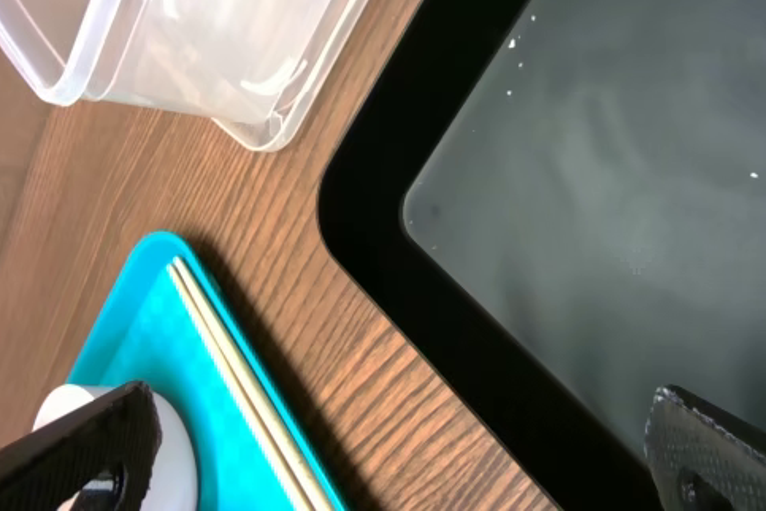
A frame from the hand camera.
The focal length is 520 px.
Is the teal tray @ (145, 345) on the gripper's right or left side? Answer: Left
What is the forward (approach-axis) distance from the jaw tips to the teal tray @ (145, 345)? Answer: 197 mm
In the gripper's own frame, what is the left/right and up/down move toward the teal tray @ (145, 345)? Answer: 167 mm left / 139 mm down
